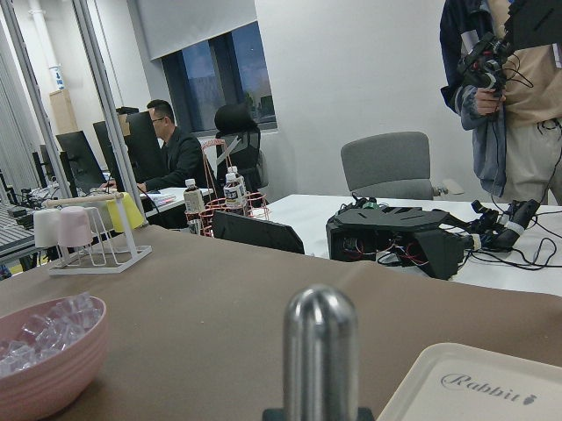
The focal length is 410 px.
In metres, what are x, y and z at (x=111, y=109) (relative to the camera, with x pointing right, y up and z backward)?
(-0.502, 0.295, -1.197)

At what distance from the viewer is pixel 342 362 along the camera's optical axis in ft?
0.336

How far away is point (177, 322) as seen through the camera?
67.1cm

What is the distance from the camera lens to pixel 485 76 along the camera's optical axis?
1.131m

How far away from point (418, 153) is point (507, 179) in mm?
663

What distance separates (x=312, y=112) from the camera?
10.034 ft

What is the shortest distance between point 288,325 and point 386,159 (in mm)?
2082

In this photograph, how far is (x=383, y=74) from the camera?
102.27 inches

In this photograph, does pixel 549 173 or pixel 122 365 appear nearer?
pixel 122 365

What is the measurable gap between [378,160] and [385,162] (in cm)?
3.5

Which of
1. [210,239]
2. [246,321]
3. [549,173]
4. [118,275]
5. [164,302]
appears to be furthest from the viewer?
[549,173]

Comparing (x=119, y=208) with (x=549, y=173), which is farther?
(x=549, y=173)

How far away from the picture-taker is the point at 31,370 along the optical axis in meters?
0.439

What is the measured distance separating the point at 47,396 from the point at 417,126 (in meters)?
2.499

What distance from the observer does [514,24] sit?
94.4 centimetres

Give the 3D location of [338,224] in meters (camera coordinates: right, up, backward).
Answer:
(0.129, -0.036, -0.933)

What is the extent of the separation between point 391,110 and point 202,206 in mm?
1754

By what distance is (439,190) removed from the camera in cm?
203.8

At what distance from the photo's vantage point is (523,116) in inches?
52.53

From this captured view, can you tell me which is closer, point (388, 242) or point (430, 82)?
point (388, 242)

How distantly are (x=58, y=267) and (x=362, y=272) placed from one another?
0.785 metres

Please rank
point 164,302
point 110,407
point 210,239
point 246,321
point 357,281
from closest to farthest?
point 110,407
point 246,321
point 357,281
point 164,302
point 210,239

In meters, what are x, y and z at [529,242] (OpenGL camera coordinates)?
(0.573, -0.077, -0.938)
